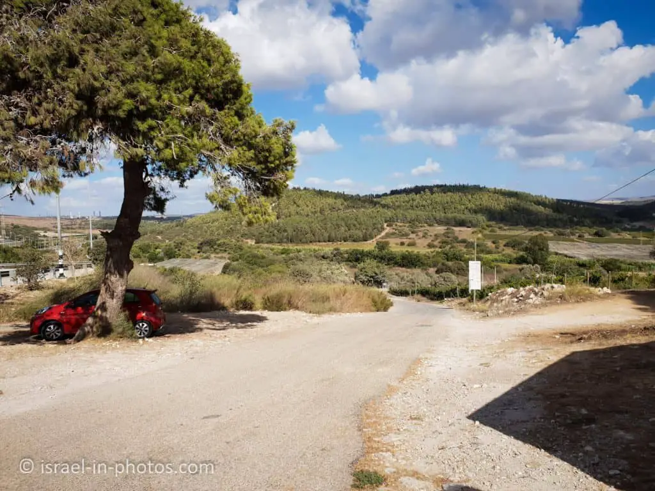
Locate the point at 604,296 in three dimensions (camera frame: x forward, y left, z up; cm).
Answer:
(2148, -1251, -233)

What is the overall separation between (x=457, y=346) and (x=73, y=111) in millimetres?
10281

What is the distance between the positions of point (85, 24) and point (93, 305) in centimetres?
688

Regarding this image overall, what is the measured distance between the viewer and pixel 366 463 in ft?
15.7

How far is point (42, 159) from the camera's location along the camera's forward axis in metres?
9.34

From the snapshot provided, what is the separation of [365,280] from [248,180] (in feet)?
152

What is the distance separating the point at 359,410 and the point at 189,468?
2.75 metres

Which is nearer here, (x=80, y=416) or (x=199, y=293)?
(x=80, y=416)

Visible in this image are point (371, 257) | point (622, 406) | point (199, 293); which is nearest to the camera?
point (622, 406)

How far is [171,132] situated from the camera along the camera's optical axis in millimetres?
10555

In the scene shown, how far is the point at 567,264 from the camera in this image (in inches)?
2103

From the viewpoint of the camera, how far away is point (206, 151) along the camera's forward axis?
36.3 ft

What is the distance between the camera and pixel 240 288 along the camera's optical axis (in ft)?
73.0

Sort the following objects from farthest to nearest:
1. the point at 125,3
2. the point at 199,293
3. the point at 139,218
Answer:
the point at 199,293 > the point at 139,218 > the point at 125,3

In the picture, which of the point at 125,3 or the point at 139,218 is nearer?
the point at 125,3

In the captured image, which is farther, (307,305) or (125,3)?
(307,305)

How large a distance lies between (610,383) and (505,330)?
8287mm

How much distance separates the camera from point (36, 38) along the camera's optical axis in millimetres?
9398

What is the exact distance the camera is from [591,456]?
471cm

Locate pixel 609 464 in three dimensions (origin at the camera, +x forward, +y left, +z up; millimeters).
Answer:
(4500, -2668, -2074)

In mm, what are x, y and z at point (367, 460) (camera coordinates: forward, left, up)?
(4867, -409, -2204)

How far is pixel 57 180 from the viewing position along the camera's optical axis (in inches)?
382

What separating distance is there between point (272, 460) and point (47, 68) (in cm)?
888
